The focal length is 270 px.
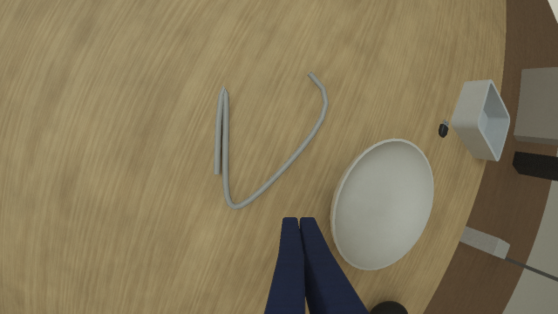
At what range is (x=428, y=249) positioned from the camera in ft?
1.269

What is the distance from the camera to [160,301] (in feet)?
0.832

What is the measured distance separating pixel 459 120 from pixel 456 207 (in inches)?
6.15

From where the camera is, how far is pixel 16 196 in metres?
0.188

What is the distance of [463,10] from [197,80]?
1.578ft

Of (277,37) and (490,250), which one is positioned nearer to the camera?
(277,37)

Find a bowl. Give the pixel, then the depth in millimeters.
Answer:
[382,204], 330 millimeters

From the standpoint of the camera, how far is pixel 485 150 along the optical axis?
0.356m

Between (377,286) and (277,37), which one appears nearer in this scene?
(277,37)

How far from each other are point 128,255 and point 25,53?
9.59 inches

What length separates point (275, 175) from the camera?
0.901 feet

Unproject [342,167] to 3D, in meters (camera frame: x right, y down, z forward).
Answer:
(0.073, 0.012, 0.307)

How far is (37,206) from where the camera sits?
0.650 ft

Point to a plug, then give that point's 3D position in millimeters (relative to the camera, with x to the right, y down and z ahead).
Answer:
[444,128], at (248, -43, 351)

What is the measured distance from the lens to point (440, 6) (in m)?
0.343

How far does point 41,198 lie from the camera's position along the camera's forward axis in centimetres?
20.0

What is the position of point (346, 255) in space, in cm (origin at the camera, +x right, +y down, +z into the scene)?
(7.7, 11.2, 28.5)

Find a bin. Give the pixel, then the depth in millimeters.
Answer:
(489,120), 405 millimeters

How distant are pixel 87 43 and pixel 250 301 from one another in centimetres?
33.5

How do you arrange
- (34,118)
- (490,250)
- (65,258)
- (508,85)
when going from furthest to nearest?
(508,85), (490,250), (65,258), (34,118)
